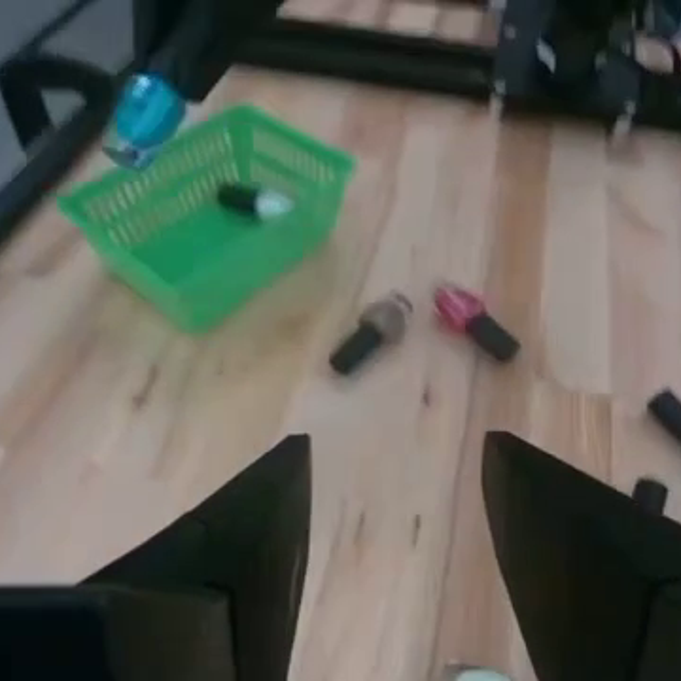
How far must I translate sideways so my jaws align with the green basket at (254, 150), in cm?
Estimate: 7.9 cm to the left.
Checking: how far is the green basket from my camera right now, in cm?
It's about 43.7 cm away.
